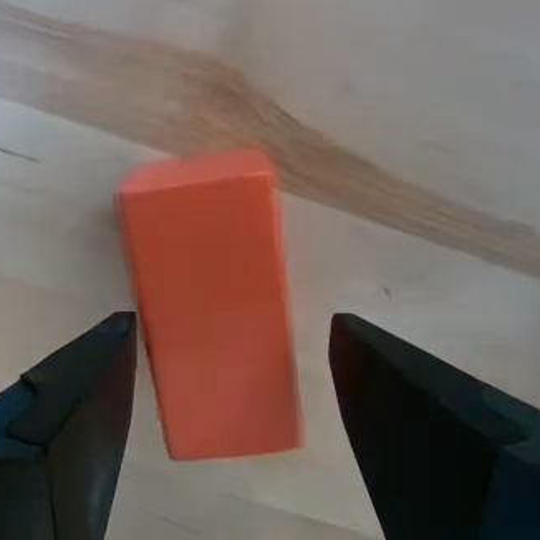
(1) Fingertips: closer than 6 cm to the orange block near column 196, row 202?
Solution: yes
